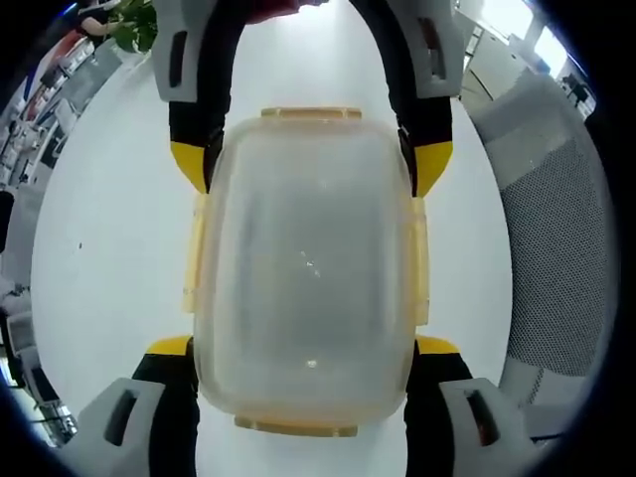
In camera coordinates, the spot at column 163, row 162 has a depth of 19.7 cm.
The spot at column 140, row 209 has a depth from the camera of 18.4 cm.
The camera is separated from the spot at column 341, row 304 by 14.4 cm.
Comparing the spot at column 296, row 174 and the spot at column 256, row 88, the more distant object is the spot at column 256, row 88.
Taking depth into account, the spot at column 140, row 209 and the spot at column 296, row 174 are 19.2 cm apart.
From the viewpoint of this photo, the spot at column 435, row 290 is 15.2 cm away.
